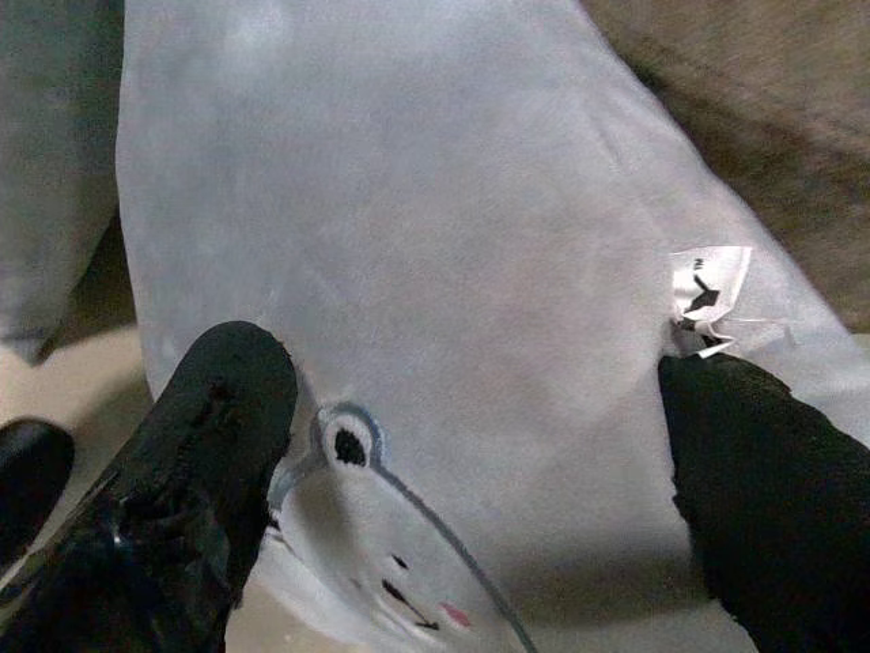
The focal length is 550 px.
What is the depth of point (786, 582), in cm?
7.0
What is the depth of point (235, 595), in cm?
7.1
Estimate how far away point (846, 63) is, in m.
0.117
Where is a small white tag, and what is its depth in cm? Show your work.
Position in the image: (708, 272)
Edge pixels: (710, 246), (710, 355)
Size in pixels = 355 - 246 = 109 px
Physical size ~ 1.9 cm
Depth = focal length * physical size / size in pixels = 550 * 1.9 / 109 = 9.6 cm
